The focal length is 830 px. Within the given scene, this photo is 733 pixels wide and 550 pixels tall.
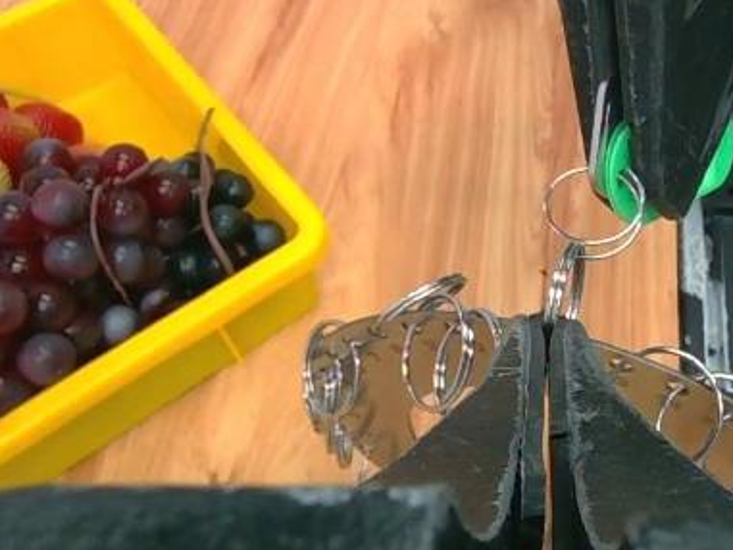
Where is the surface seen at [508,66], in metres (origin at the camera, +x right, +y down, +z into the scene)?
(0.088, -0.130, 0.508)

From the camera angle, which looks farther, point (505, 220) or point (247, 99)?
point (247, 99)

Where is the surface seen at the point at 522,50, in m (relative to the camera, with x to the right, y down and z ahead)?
(0.098, -0.142, 0.513)

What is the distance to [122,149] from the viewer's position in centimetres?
39.1

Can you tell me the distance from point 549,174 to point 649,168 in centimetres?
31.5

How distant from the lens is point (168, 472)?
0.400 m

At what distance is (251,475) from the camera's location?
0.392 meters

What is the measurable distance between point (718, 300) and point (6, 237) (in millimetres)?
317

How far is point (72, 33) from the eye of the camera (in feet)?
1.684

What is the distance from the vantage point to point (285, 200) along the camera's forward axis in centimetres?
39.3

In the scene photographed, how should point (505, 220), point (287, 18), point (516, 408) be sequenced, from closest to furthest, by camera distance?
point (516, 408) → point (505, 220) → point (287, 18)

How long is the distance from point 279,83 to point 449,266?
0.174 m

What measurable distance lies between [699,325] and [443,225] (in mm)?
145

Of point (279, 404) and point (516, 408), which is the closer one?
point (516, 408)

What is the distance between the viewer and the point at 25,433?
353 millimetres

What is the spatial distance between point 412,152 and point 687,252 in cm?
16.6

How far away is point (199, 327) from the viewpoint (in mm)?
367

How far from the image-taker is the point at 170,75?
0.455 meters

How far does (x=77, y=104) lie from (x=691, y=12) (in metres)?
0.457

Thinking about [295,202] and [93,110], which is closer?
[295,202]

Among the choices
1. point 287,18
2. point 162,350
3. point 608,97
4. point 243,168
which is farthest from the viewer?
point 287,18

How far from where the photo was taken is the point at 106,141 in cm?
51.8

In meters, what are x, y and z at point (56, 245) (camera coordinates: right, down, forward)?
(-0.117, -0.012, 0.357)
